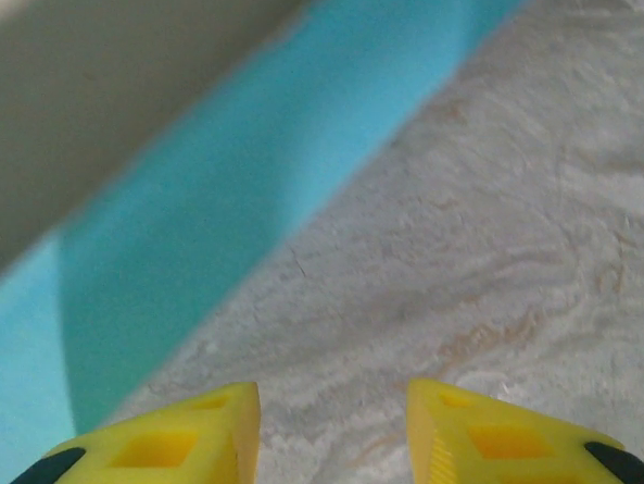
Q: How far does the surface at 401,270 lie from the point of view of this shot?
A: Approximately 203 mm
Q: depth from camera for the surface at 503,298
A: Approximately 204 mm
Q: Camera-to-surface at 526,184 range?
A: Approximately 213 mm
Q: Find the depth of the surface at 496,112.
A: Approximately 219 mm
